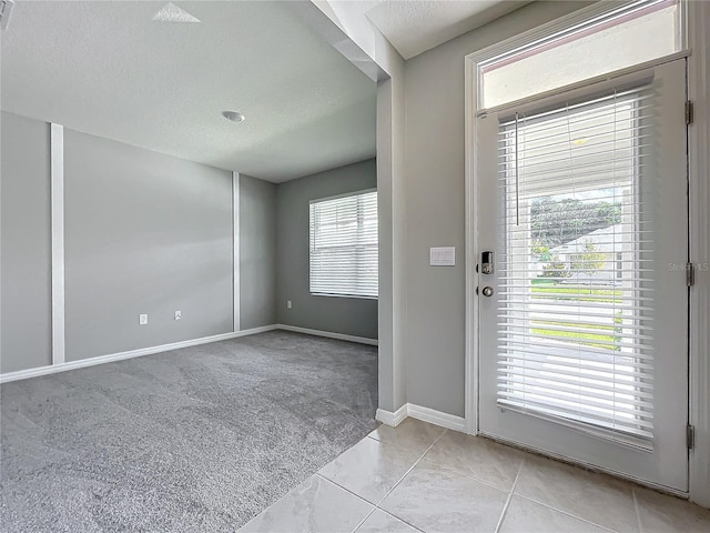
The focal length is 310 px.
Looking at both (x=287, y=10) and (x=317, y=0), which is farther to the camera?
(x=287, y=10)

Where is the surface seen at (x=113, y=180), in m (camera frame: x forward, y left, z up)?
(3.62, 2.84, 1.01)

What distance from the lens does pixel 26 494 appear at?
1.42 metres

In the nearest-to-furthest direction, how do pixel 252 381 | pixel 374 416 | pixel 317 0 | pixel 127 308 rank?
pixel 317 0 < pixel 374 416 < pixel 252 381 < pixel 127 308

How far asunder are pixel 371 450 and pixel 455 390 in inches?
25.4

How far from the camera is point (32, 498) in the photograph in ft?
4.60

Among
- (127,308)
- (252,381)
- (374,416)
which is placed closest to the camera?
(374,416)

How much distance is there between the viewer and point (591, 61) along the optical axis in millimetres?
1602

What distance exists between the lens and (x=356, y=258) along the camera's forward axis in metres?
4.46

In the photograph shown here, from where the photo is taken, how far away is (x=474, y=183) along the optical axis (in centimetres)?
187

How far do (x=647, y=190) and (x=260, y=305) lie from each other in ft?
16.0

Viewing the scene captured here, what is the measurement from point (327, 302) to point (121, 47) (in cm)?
355

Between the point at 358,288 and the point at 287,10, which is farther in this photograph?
the point at 358,288

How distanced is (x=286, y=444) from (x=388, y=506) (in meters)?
0.73

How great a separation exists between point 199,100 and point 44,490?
284cm

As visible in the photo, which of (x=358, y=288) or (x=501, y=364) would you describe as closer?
(x=501, y=364)

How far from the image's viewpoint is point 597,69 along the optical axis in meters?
1.58

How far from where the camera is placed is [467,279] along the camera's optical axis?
1.90m

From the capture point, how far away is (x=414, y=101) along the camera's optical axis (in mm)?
2125

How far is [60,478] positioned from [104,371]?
199 cm

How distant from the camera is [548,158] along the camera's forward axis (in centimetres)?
168

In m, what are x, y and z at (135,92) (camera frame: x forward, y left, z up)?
(2.61, 1.86, 1.47)

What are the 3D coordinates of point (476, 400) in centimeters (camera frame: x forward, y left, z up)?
(188, -74, -82)
